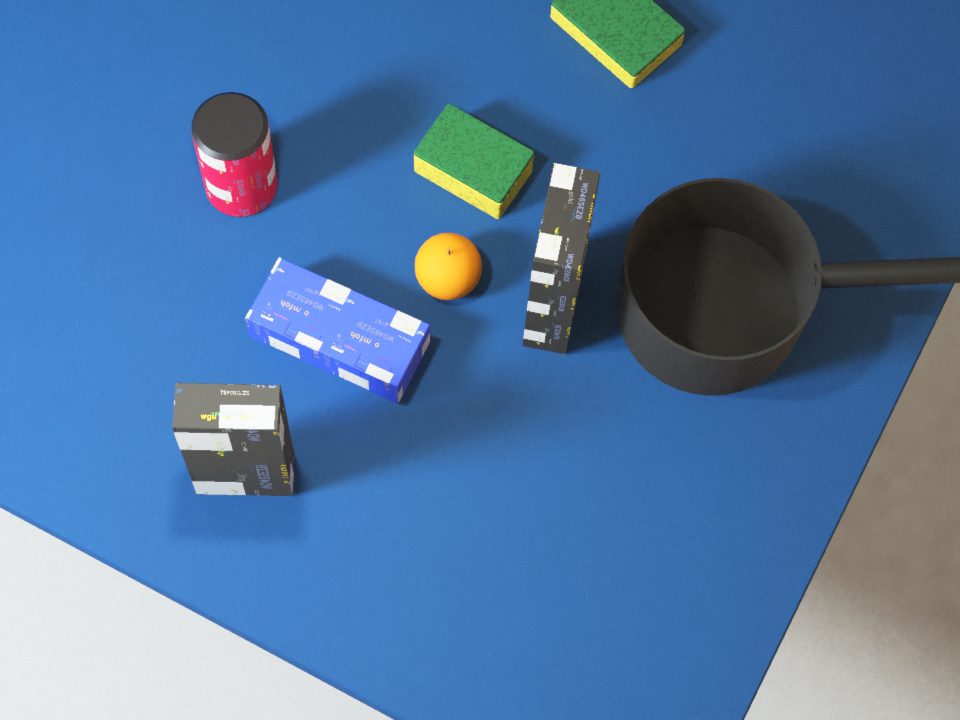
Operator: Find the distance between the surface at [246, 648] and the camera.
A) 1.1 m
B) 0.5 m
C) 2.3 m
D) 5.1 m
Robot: C) 2.3 m
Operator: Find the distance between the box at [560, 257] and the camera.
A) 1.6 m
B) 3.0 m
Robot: A) 1.6 m
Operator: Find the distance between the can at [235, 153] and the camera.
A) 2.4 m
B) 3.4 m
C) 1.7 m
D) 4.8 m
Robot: C) 1.7 m
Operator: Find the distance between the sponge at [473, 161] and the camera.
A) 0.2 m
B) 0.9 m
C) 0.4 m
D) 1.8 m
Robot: D) 1.8 m
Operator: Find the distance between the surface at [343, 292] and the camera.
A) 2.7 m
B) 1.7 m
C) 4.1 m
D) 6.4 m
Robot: B) 1.7 m
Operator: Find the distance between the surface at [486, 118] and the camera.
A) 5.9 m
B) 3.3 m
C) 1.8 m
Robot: C) 1.8 m
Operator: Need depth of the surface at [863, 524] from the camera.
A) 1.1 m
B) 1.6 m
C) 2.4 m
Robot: C) 2.4 m
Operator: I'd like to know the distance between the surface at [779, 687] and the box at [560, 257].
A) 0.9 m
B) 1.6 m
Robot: A) 0.9 m
